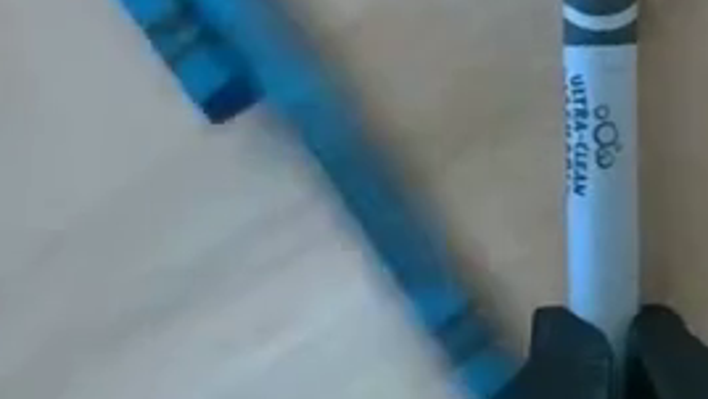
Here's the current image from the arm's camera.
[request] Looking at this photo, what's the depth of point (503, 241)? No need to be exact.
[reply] About 12 cm.
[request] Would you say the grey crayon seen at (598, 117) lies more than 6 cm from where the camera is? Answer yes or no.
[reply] Yes.
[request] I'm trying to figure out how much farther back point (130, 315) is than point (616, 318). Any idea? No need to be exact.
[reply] About 6 cm.
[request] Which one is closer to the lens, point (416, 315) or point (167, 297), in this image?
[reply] Point (416, 315).
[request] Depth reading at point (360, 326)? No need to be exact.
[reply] About 13 cm.
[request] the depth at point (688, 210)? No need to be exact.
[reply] About 10 cm.
